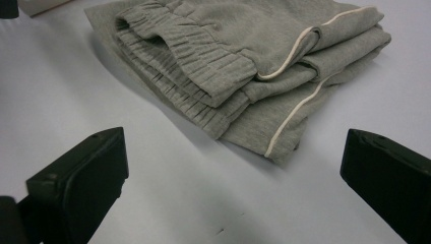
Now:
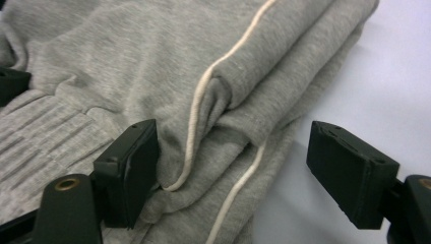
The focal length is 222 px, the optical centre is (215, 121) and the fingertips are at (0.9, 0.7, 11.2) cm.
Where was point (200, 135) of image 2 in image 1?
[294, 56]
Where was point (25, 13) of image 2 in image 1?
out of view
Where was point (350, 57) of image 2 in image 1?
[369, 65]
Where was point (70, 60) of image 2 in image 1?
[214, 17]
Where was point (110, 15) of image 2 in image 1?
[237, 6]
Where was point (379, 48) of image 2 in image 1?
[386, 66]
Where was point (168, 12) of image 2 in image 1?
[269, 16]
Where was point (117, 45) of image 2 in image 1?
[238, 24]
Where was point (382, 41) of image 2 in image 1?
[388, 63]
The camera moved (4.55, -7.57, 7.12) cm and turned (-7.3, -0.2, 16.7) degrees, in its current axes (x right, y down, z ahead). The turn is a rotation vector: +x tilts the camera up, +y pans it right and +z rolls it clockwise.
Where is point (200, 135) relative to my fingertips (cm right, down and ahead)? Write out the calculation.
In image 1: (294, 56)
Lens distortion: small
Without the rotation = (294, 56) rotated by (7.3, 0.2, -16.7) degrees = (272, 3)
Disparity in y = 3 - 135 = -132 px
Pixels from centre = 3 - 121 = -118 px
Depth = (focal length * move down - pixels from centre * move ahead) / disparity = (222 * (-7.57) - (-118) * 7.12) / (-132) = (-1680.54 - (-840.16)) / (-132) = -840.38 / (-132) = 6.4 cm
Right of the camera = (x - centre x) * depth / focal length = (200 - 215) * 6.4 / 222 = -0.4 cm
Down from the camera = (y - centre y) * depth / focal length = (135 - 121) * 6.4 / 222 = 0.4 cm
From the fingertips = (right, down, depth) - fingertips = (-0.4, 0.4, 6.4) - (0.9, 0.7, 11.2) = (-1.3, -0.3, -4.8) cm
If I closed now, would that point be between the fingertips? maybe
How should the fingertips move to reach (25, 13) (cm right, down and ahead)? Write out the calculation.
In image 1: out of view, so can't triangulate
Depth by eye: about 12.2 cm
Right of the camera = (x - centre x) * depth / focal length = (25 - 215) * 12.2 / 222 = -10.4 cm
Down from the camera = (y - centre y) * depth / focal length = (13 - 121) * 12.2 / 222 = -5.9 cm
From the fingertips = (right, down, depth) - fingertips = (-10.4, -5.9, 12.2) - (0.9, 0.7, 11.2) = (-11.3, -6.6, 1.0) cm
If I closed now, would that point be between the fingertips? no
